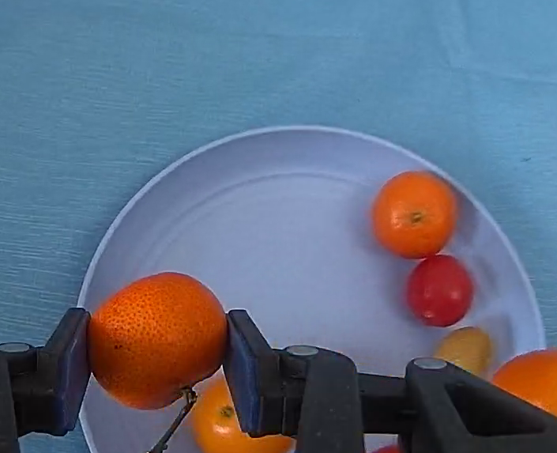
Input: Estimate the camera's range to the blue patterned cloth @ 178,9. Use cm.
Output: 29.6 cm.
Input: which one closer to camera, the stemmed orange @ 158,334 or the pale blue plate @ 296,148?
Output: The stemmed orange.
Input: 41 cm — is the spot at 395,350 closer than that to the camera? Reply YES or NO.
Output: YES.
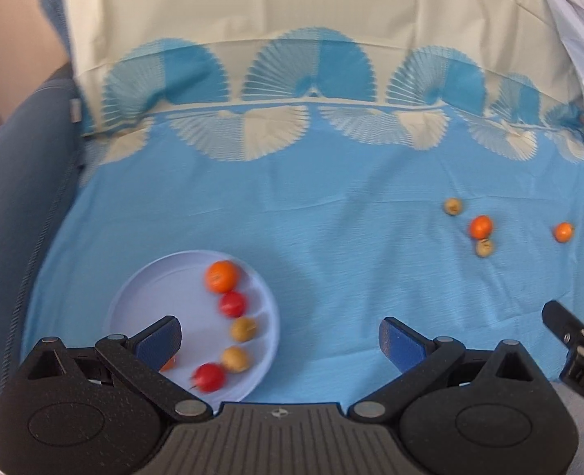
Input: Estimate the camera's range to the plate @ 155,283. Use cm.
Output: 33.2 cm.
Input: which one closer to camera, the spot at 290,438 or the spot at 480,118?
Output: The spot at 290,438.
Input: 100 cm — is the spot at 273,152 closer than that to the camera? Reply YES or NO.
Output: YES.
